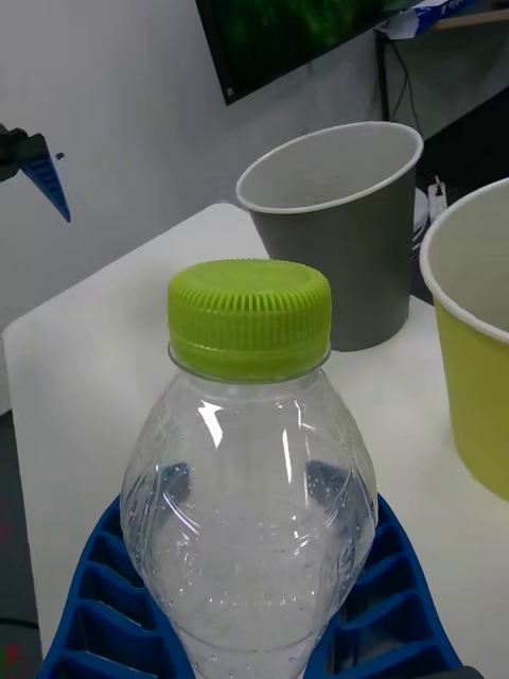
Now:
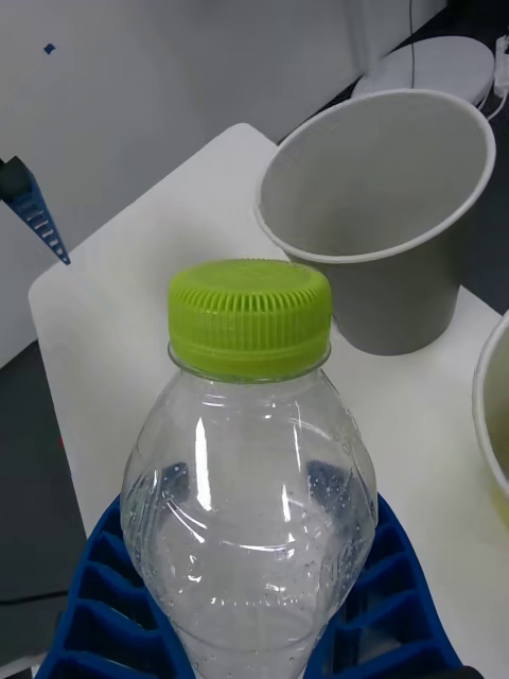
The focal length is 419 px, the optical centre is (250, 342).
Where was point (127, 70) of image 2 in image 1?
[122, 181]
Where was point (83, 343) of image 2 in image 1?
[55, 369]
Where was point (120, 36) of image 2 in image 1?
[120, 155]
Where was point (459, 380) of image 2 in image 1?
[419, 363]
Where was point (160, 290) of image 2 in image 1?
[138, 322]
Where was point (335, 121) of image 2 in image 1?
[300, 149]
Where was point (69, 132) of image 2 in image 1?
[63, 225]
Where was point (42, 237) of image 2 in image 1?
[50, 199]
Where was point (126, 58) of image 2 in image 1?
[123, 172]
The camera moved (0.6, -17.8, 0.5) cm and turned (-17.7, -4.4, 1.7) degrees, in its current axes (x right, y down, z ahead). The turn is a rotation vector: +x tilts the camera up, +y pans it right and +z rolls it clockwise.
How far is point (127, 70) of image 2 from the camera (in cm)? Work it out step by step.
Match in image 1: (122, 181)
Lens distortion: too large to triangulate
Depth ≈ 146.6 cm
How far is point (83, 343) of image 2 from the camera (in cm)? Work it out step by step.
Match in image 1: (55, 369)
Lens distortion: small
With the camera's turn undone = (55, 369) rotated by (17.7, 4.4, -1.7) degrees = (88, 244)
Disparity in y = 244 - 343 = -99 px
Pixels from centre = 244 - 342 = -98 px
Depth = (focal length * move down - pixels from centre * move ahead) / disparity = (419 * (-17.8) - (-98) * 0.5) / (-99) = (-7458.2 - (-49)) / (-99) = -7409.2 / (-99) = 74.8 cm
